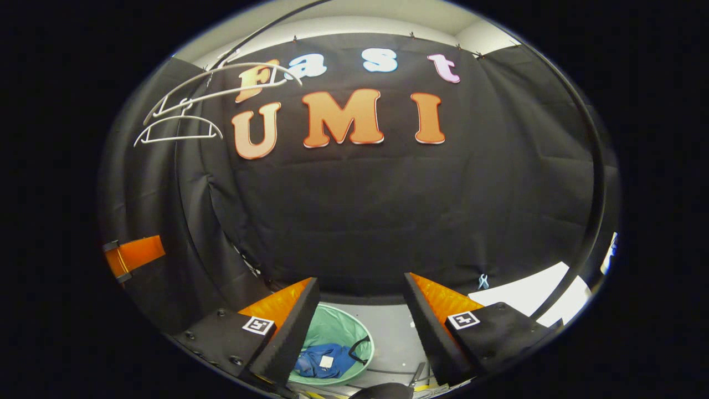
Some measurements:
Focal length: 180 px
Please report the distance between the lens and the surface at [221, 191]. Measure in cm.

81.1 cm

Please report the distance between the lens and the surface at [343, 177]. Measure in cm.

82.1 cm

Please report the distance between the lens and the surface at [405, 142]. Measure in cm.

77.6 cm

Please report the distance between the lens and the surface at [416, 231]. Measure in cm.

89.1 cm

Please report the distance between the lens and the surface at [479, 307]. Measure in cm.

7.4 cm

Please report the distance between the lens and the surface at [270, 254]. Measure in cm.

95.4 cm

